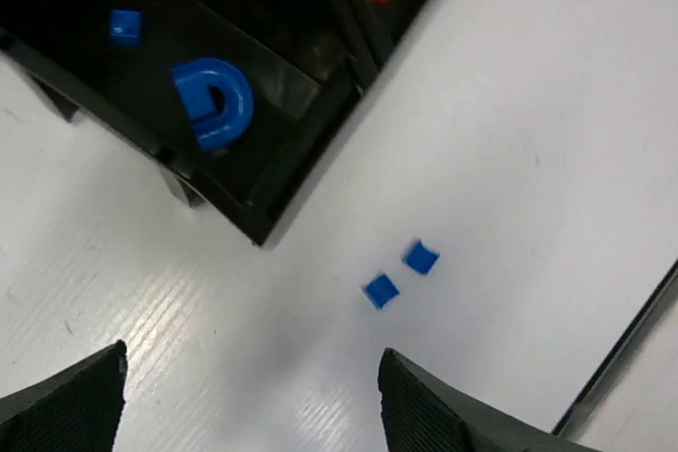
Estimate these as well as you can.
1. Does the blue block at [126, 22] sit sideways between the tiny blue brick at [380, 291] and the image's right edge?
no
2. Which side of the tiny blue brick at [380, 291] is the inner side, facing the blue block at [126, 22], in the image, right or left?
left
